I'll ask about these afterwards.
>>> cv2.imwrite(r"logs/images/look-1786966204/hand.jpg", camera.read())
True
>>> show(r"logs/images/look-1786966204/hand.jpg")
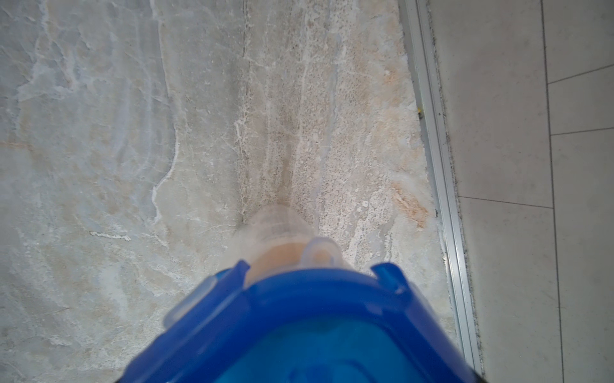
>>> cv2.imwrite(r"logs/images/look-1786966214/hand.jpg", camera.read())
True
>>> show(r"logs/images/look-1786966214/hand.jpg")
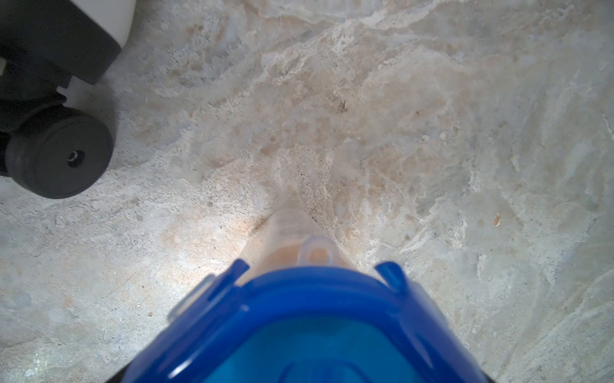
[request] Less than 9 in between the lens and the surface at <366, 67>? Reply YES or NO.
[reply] YES
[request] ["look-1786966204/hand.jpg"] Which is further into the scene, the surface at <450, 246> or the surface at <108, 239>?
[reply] surface at <450, 246>
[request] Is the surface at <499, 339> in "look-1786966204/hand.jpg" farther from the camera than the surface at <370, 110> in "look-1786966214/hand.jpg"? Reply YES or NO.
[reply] YES
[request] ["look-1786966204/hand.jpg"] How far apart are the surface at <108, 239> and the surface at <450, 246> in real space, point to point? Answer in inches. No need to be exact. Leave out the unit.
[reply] 15
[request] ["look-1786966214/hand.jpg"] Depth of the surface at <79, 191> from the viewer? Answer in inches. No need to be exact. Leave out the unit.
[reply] 6
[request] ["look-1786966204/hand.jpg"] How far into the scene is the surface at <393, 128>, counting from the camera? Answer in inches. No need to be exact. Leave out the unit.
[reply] 8
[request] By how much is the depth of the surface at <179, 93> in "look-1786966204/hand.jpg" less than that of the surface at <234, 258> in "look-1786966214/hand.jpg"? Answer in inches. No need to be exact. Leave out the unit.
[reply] 1
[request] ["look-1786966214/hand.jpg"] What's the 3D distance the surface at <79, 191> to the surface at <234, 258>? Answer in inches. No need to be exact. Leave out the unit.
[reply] 5
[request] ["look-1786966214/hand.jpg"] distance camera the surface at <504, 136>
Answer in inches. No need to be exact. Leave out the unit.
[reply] 8
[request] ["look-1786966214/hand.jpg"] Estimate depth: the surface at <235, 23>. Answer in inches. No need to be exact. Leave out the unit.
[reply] 7
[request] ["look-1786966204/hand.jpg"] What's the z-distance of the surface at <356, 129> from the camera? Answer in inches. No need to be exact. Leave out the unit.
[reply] 7
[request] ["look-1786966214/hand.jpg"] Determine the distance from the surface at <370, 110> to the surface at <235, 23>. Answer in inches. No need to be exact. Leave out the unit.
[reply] 5
